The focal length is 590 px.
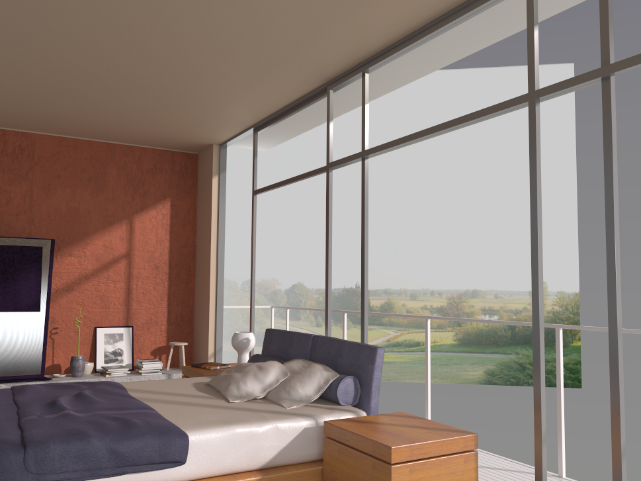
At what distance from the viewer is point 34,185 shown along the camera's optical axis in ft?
22.8

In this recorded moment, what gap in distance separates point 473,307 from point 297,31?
20.4 metres

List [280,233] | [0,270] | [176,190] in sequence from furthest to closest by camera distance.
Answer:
[280,233] → [176,190] → [0,270]

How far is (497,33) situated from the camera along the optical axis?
426 cm

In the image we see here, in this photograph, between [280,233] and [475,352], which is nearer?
[475,352]

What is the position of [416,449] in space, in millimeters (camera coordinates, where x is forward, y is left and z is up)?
(2840, -465, -1013)

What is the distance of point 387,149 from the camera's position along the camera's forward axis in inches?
176

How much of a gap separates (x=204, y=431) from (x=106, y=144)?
5.31 m

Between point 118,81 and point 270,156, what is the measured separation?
783 inches

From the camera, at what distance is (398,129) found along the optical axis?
2430 centimetres

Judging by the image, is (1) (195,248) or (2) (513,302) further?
(2) (513,302)

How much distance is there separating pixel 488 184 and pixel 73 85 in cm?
2026

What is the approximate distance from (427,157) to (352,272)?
18.4ft

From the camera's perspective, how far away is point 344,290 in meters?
24.1

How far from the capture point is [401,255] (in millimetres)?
23847

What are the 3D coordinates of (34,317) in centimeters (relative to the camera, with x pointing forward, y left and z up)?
(646, 317, -85)

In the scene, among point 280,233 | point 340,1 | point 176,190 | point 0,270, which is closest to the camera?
point 340,1

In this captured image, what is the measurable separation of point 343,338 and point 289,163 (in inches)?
756

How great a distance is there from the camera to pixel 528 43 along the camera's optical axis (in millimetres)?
3349

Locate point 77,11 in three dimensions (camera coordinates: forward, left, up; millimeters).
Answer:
(3951, 1638, 1544)

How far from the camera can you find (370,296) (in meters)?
23.9

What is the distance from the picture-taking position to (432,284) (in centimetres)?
2354

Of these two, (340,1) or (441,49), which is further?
(441,49)
